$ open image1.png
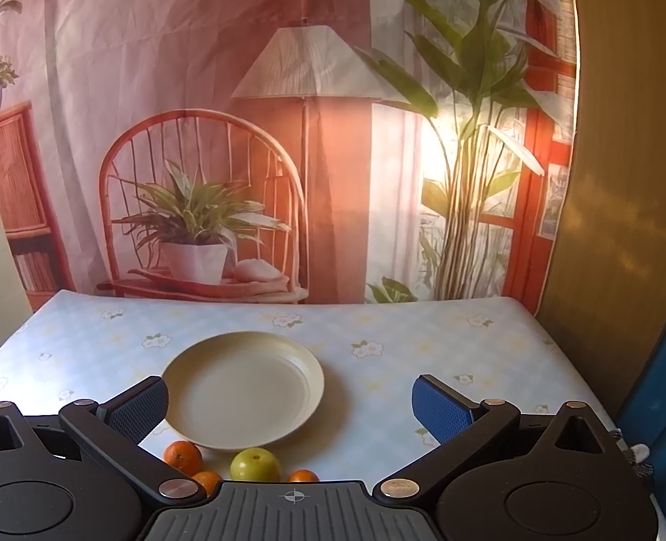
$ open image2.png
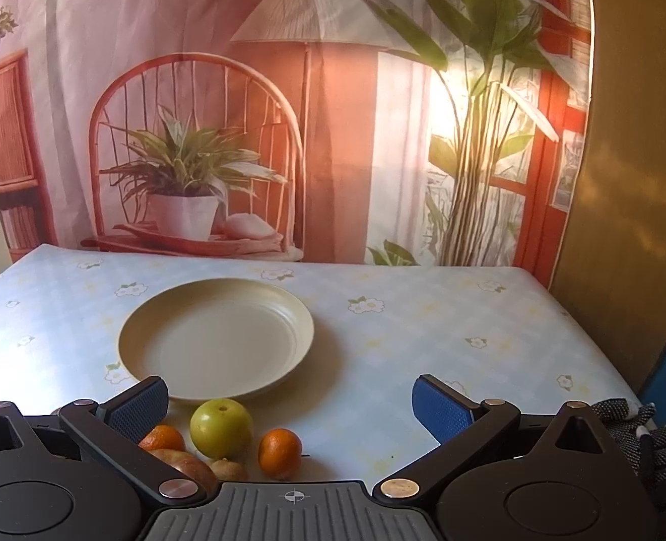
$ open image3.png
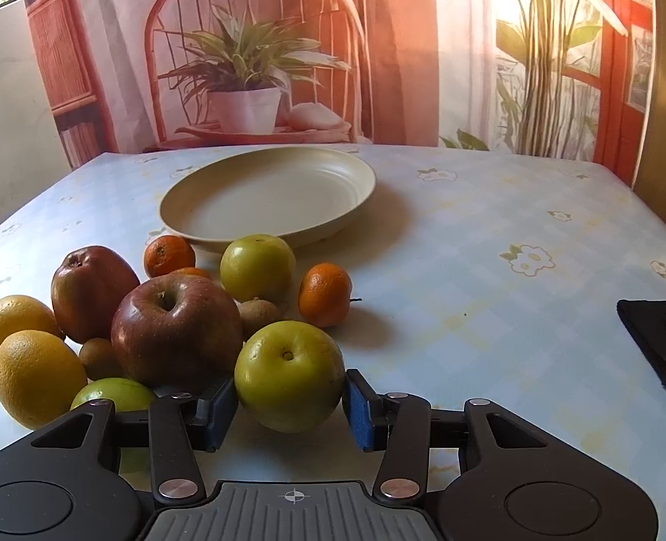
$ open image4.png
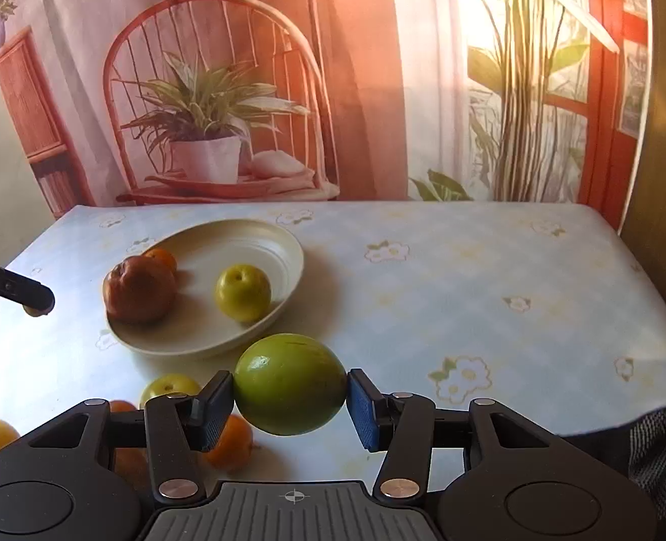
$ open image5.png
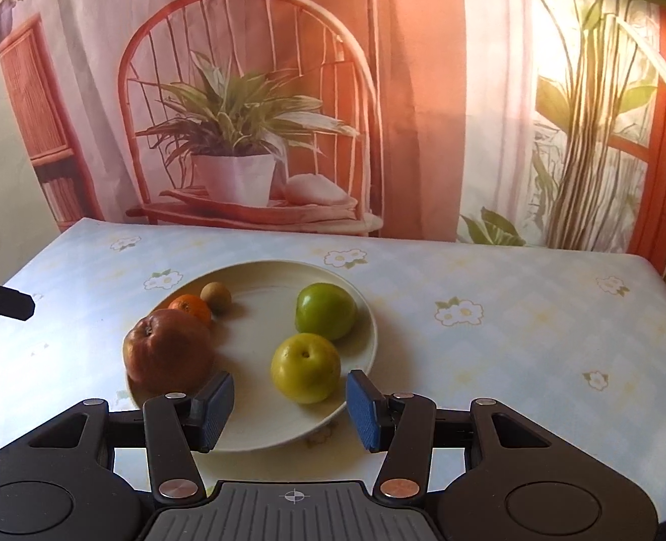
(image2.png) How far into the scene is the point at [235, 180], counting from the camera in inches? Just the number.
23.6
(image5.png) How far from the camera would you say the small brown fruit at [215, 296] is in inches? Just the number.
12.6
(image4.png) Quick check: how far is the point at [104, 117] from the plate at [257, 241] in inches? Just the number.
18.5
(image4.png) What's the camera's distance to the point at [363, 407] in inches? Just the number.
4.3
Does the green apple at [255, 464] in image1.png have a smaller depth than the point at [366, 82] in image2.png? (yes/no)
yes
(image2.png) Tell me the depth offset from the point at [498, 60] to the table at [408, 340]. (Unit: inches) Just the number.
-4.1
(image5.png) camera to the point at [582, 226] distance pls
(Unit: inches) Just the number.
17.9
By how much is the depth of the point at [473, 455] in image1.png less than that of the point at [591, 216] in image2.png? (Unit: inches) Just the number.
20.0
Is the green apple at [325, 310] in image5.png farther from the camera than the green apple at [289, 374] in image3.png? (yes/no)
yes
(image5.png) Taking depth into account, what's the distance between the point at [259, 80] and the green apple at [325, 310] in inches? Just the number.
13.0
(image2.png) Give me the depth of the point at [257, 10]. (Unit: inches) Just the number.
18.4
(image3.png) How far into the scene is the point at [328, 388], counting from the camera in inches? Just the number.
4.8
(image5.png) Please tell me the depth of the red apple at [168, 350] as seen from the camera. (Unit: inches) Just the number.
9.1
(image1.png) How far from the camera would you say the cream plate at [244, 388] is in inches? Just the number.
16.8
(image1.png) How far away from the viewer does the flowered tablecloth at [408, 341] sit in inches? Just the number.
20.6
